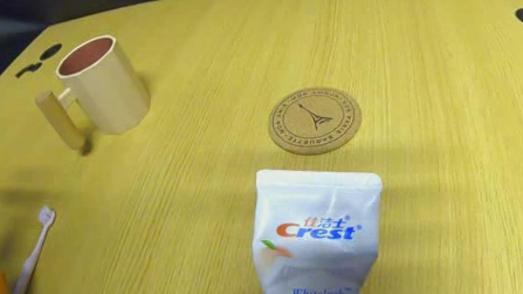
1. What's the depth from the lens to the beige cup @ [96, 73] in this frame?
Approximately 34.7 cm.
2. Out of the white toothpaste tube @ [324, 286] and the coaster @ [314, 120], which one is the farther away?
The coaster lies farther out.
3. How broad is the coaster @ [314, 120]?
roughly 9.0 cm
